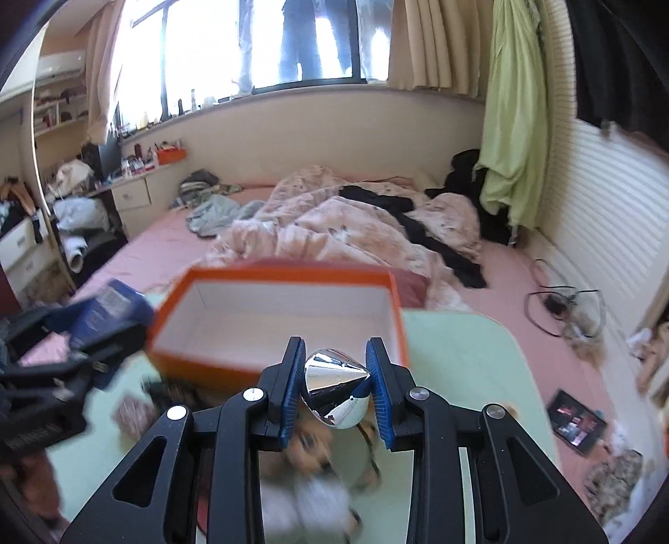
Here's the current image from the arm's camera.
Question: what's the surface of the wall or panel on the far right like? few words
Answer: white with horizontal ridges

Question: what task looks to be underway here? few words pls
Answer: moving a small item, maybe sorting into a box

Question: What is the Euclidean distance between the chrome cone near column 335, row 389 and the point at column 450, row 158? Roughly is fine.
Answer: 141 centimetres.

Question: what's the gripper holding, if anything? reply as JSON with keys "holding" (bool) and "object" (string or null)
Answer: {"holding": true, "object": "shiny silver rounded object"}

